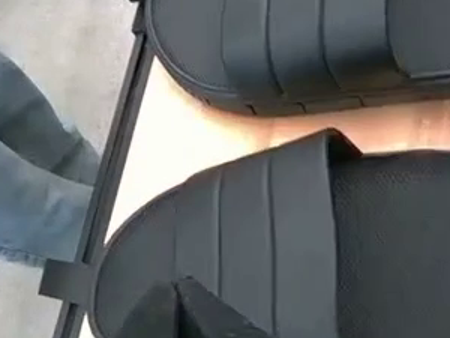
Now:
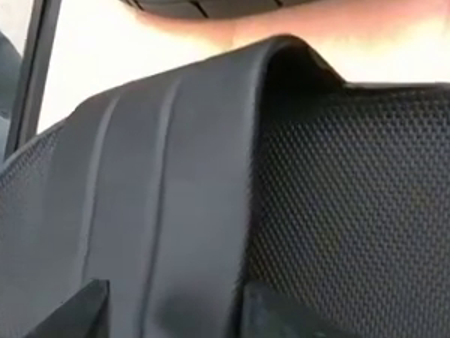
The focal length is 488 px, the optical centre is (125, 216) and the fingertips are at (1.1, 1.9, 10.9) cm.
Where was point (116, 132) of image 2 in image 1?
[228, 195]
